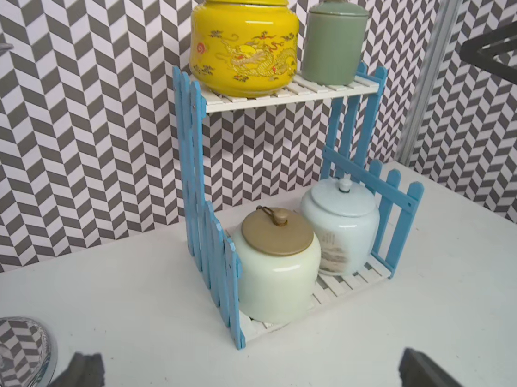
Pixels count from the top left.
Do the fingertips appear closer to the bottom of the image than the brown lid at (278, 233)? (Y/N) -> Y
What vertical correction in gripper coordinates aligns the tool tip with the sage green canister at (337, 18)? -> 88 mm up
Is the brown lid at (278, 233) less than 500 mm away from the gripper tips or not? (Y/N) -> Y
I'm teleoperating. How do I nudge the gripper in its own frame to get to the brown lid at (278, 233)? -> 57 mm right; 153 mm down; 281 mm forward
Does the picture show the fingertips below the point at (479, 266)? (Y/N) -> Y
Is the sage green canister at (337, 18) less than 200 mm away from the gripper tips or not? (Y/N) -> N
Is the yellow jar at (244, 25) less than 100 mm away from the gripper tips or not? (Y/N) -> N
